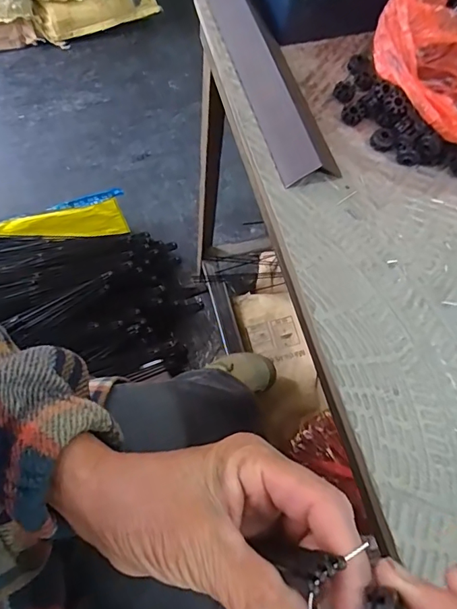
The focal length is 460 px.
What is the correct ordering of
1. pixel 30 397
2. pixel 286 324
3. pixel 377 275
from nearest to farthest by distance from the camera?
1. pixel 30 397
2. pixel 377 275
3. pixel 286 324

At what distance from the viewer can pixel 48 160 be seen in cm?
133.1

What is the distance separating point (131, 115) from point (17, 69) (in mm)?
514

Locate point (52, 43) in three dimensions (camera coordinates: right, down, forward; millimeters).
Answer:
(-652, -973, 1533)

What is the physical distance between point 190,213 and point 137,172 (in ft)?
0.799

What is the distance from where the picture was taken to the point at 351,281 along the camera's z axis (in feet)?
1.182

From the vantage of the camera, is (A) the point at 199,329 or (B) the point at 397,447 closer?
(B) the point at 397,447

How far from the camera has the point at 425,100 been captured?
1.119ft

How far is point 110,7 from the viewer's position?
1.424 metres

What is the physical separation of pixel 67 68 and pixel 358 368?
1.630m

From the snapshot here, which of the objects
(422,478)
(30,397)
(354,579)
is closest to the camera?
(354,579)

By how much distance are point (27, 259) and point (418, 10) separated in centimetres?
103.0

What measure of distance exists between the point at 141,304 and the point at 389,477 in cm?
79.6

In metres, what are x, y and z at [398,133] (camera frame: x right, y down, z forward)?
(0.144, -0.151, 0.395)

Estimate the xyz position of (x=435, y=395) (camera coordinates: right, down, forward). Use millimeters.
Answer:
(141, 59, 341)

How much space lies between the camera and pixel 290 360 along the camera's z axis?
104.7 cm

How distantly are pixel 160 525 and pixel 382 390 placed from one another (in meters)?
0.204

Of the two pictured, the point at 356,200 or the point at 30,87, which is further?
the point at 30,87

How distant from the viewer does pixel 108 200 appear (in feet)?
3.876

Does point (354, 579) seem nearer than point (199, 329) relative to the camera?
Yes

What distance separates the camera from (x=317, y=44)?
43.9 centimetres

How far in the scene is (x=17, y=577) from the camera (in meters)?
0.349

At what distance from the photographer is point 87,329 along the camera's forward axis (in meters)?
1.010
